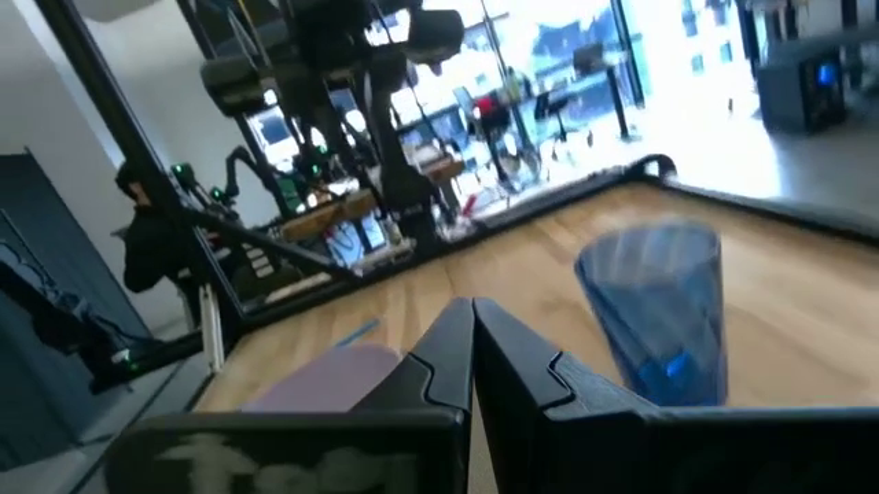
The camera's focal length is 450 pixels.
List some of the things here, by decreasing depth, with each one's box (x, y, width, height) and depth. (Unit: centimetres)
- black office chair: [534, 92, 37, 69], 411.2 cm
- black office chair: [453, 88, 59, 101], 390.8 cm
- black computer tower: [757, 49, 89, 84], 269.7 cm
- blue plastic cup: [575, 222, 153, 184], 24.9 cm

